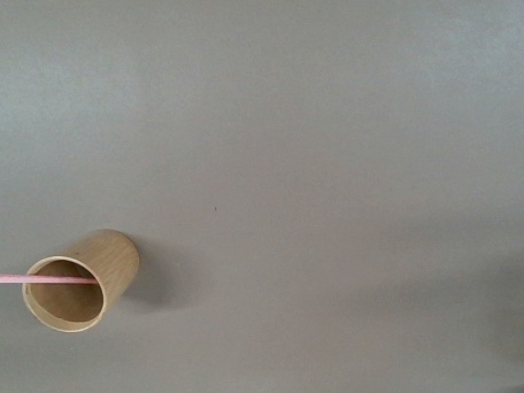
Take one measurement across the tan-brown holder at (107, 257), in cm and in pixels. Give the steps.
Physical span ≈ 13.7 cm
Edges: (31, 311), (138, 255)
Apparent span = √((138 − 31)² + (311 − 255)²) = 121 px
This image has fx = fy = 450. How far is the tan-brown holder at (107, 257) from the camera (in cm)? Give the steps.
Distance = focal length × physical span / apparent span = 450 × 13.7 / 121 = 51.0 cm
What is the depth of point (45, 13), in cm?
47.7
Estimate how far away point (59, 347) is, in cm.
58.5
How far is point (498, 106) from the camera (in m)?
0.503
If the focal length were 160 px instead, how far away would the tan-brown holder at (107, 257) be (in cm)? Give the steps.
Distance = focal length × physical span / apparent span = 160 × 13.7 / 121 = 18.1 cm
